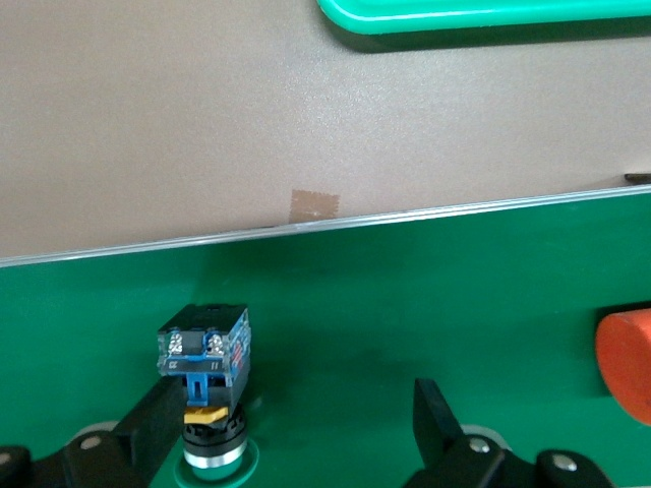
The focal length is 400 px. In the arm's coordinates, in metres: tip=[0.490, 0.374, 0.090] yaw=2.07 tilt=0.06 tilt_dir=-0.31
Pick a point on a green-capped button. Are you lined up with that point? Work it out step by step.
Green-capped button: at (206, 391)
Going straight down, the gripper lands at: (308, 359)
Gap right in the picture: about -0.038 m
Gap up in the picture: about 0.000 m
Picture right, in the arm's axes = (cos(yaw), sin(yaw)) = (cos(2.07), sin(2.07)) = (-0.479, 0.878)
Picture up, in the arm's axes = (-sin(yaw), cos(yaw)) = (-0.878, -0.479)
Move = gap right * picture right + gap up * picture up = -0.038 * (-0.479, 0.878) + 0.000 * (-0.878, -0.479) = (0.018, -0.033) m
New position = tip + move = (0.490, 0.374) + (0.018, -0.033) = (0.508, 0.341) m
Distance to move = sqrt(0.018^2 + (-0.033)^2) = 0.038 m
Lined up (within 0.02 m)? 0.038 >= 0.02, so no
